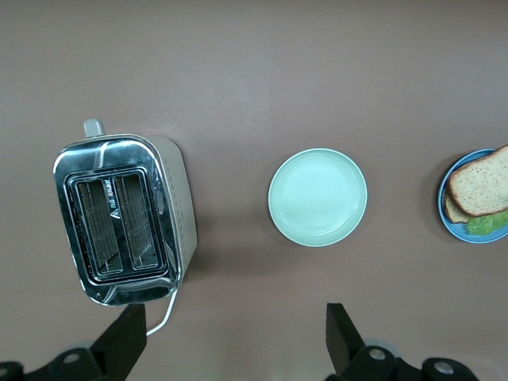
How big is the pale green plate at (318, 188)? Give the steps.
Physical size ≈ 19.9 cm
Edges: (268, 197), (367, 197)
Size in pixels = 367 − 268 = 99 px
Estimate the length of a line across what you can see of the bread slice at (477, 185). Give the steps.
Physical size ≈ 11.5 cm
Edges: (477, 159), (477, 216)
Size in pixels = 216 − 159 = 57 px
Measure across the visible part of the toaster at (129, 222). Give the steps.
Physical size ≈ 24.5 cm
Edges: (110, 135), (147, 300)
Size in pixels = √((147 − 110)² + (300 − 135)²) = 169 px
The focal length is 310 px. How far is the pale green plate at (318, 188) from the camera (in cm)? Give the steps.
Distance = focal length × physical size ÷ size in pixels = 310 × 19.9 ÷ 99 = 62.3 cm
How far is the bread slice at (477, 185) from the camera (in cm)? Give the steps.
Distance = focal length × physical size ÷ size in pixels = 310 × 11.5 ÷ 57 = 62.5 cm
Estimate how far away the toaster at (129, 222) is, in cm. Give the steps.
Distance = focal length × physical size ÷ size in pixels = 310 × 24.5 ÷ 169 = 44.9 cm
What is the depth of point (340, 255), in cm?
65.6
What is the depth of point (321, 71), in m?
0.592
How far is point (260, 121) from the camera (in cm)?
60.2
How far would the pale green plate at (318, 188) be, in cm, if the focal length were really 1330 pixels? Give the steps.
Distance = focal length × physical size ÷ size in pixels = 1330 × 19.9 ÷ 99 = 267.3 cm
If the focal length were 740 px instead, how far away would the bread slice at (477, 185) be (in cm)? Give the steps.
Distance = focal length × physical size ÷ size in pixels = 740 × 11.5 ÷ 57 = 149.3 cm
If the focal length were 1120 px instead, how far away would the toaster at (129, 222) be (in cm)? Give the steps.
Distance = focal length × physical size ÷ size in pixels = 1120 × 24.5 ÷ 169 = 162.4 cm
